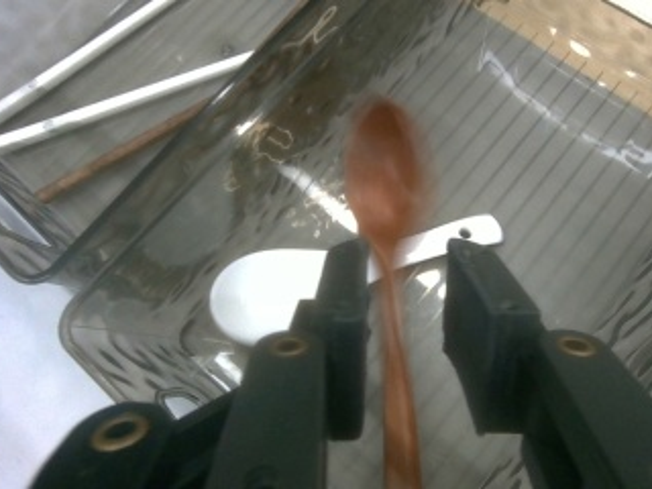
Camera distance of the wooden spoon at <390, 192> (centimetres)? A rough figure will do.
21
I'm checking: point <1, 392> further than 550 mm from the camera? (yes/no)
no
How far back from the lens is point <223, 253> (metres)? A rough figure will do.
0.22
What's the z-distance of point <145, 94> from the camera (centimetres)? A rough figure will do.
25
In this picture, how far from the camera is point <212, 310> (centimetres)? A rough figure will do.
19
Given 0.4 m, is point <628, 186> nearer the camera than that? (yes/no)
yes
